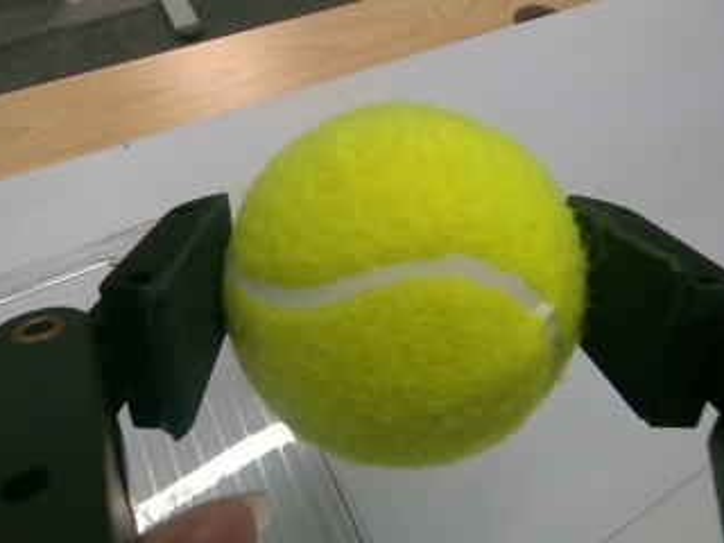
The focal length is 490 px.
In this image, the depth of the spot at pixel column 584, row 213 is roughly 10 centimeters.
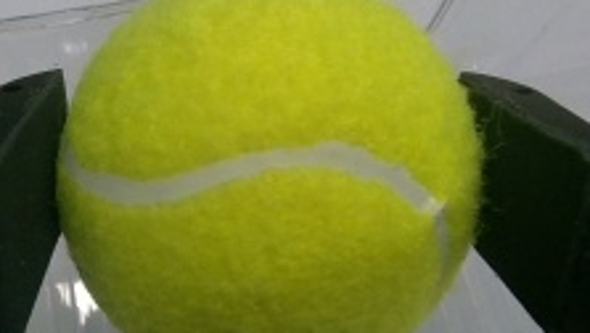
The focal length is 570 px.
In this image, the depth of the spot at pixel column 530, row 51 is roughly 21 centimeters.
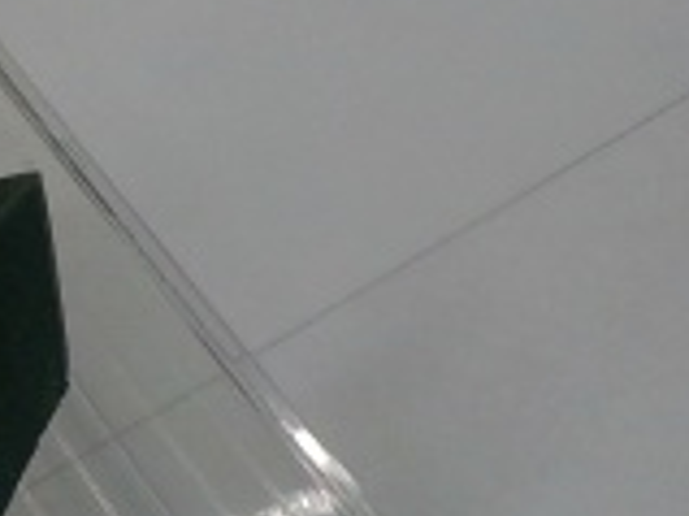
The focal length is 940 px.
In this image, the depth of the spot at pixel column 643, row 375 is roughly 19 centimeters.
